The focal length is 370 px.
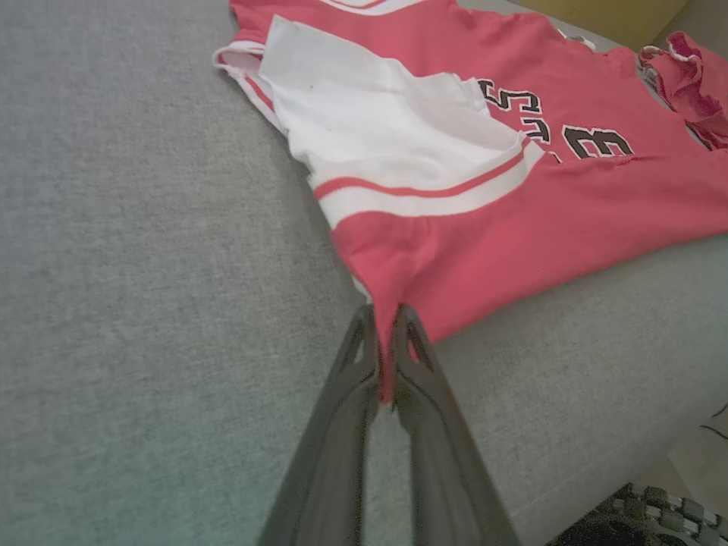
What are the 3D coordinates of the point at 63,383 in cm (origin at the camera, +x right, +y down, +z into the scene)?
(-8.5, 3.1, 10.5)

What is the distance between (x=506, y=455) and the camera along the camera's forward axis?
0.472 feet

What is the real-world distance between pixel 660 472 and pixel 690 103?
0.588 m

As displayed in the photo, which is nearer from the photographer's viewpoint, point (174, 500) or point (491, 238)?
point (174, 500)

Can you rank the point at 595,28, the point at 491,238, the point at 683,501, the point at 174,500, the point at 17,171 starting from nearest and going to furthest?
1. the point at 174,500
2. the point at 17,171
3. the point at 491,238
4. the point at 683,501
5. the point at 595,28

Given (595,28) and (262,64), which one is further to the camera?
(595,28)

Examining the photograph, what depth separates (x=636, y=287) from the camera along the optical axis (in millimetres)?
215

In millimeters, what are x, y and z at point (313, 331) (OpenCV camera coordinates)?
(-18, 21, 135)

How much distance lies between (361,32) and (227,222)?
0.520 ft

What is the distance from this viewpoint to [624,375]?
0.186 metres

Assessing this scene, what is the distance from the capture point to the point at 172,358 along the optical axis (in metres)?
0.117

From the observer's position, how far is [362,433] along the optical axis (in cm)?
6.7

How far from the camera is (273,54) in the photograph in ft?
0.575

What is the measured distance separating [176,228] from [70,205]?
0.110 feet

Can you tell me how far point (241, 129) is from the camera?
166mm

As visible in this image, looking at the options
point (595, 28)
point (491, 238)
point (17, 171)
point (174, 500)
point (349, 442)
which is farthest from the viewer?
point (595, 28)

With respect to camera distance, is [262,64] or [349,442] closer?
[349,442]

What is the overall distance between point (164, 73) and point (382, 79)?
10.1 centimetres

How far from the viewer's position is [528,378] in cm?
16.1

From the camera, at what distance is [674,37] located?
405mm

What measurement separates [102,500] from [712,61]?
64.4 centimetres

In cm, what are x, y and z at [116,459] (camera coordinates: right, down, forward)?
(-6.9, 5.2, 10.2)

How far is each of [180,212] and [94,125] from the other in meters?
0.050
